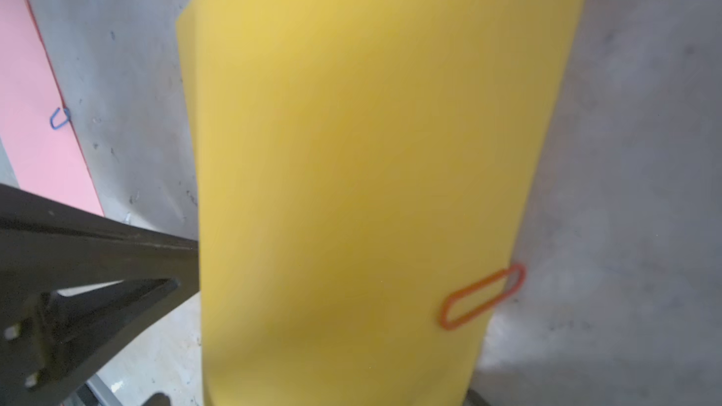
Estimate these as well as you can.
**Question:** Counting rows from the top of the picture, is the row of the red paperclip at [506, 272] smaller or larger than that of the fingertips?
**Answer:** Smaller

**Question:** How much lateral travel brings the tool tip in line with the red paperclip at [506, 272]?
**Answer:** Right 44 mm

